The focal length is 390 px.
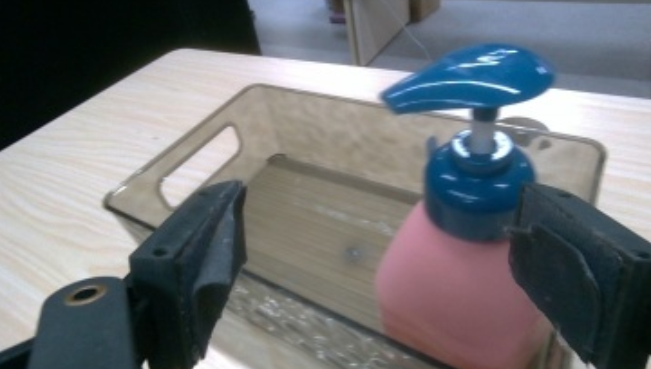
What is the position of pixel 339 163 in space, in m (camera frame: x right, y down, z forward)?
(0.012, -0.018, 0.343)

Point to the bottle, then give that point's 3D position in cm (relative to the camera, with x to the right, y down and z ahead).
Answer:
(456, 295), at (4.7, 4.0, 14.0)

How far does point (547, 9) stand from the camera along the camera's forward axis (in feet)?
6.836

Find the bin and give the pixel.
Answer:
(230,141)

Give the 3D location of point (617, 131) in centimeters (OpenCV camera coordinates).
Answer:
(25.1, -4.6, 32.5)

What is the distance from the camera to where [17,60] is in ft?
3.215

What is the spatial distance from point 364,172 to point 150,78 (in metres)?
0.403

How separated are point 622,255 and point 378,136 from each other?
9.55 inches

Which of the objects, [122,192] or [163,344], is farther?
[122,192]

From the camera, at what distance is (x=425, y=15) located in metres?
2.257

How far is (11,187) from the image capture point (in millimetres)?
428

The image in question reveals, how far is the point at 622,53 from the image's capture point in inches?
64.69

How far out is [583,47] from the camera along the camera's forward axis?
1733 millimetres

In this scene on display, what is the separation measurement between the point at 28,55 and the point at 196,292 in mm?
1224

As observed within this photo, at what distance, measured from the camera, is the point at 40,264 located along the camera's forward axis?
0.333m

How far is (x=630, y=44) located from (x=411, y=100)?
2.171 m

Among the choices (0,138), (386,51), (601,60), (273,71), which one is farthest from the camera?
(386,51)

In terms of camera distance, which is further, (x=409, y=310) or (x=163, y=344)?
(x=409, y=310)

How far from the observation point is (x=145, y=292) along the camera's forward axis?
6.7 cm
